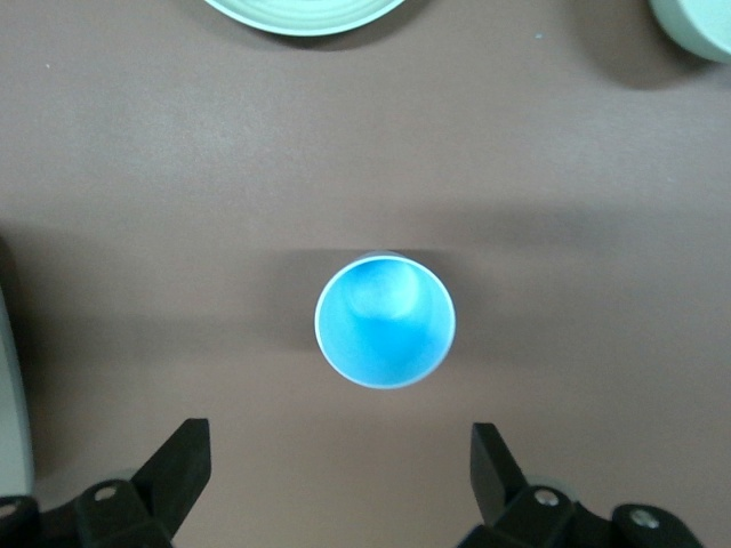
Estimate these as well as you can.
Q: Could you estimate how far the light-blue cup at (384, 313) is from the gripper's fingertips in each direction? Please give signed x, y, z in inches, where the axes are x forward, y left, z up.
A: 6.4, -0.8, 1.4
